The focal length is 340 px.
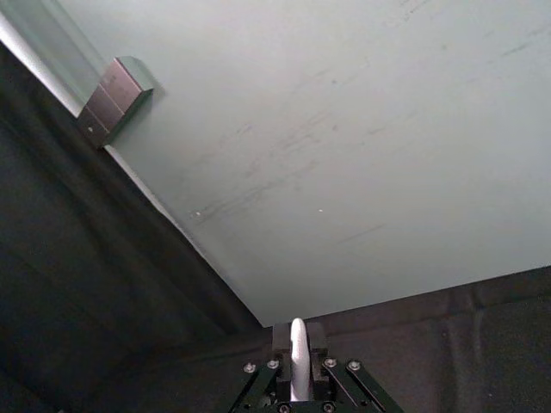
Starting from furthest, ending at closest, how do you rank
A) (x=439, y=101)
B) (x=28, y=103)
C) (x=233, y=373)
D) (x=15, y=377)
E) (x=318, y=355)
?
(x=28, y=103) > (x=15, y=377) > (x=439, y=101) > (x=233, y=373) > (x=318, y=355)

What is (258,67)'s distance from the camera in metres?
0.653

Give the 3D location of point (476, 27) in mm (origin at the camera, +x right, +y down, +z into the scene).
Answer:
(297, -264, 495)

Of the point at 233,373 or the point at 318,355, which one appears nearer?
the point at 318,355

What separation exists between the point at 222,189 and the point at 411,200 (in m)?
0.442

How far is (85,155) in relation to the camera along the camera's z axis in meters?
0.892

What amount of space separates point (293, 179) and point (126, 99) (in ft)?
1.397

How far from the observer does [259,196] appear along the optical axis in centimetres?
81.3

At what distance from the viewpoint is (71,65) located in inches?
32.78

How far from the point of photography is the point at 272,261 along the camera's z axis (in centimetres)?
90.6

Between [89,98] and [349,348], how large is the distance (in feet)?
2.656

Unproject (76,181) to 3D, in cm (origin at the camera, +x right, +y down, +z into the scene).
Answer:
(-52.1, -6.6, 88.3)

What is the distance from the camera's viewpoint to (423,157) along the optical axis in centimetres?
61.7

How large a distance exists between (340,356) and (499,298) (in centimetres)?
17.8

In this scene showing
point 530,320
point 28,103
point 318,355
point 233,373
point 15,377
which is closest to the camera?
point 318,355

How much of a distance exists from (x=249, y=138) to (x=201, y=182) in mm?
202

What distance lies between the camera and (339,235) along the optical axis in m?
0.778

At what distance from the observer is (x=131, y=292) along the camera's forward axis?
0.922 meters

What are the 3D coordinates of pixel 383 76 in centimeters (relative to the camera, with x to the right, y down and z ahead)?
(18.5, -22.4, 57.5)

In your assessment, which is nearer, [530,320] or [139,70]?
[530,320]

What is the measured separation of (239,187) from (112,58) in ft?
1.367

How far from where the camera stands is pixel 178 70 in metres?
0.725
